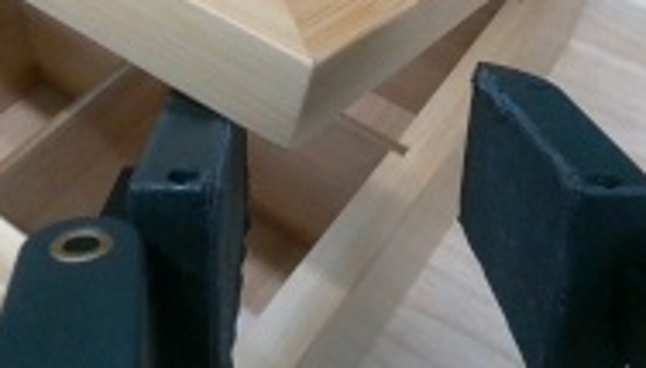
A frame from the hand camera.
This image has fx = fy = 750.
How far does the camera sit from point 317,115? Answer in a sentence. The distance between the lens and point 317,115 is 8.8 centimetres.
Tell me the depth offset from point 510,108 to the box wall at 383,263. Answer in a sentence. The extra depth of the box wall at 383,263 over point 510,108 is 8.3 centimetres.
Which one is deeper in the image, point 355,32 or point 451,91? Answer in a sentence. For point 451,91 versus point 355,32, the deeper object is point 451,91.
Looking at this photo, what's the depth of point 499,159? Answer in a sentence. The distance from the camera to point 499,159 is 9.1 centimetres.
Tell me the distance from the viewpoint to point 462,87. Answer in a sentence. In camera coordinates, point 462,87 has a depth of 18.9 centimetres.
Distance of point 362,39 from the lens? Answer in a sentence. Along the camera's viewing axis, point 362,39 is 8.9 centimetres out.
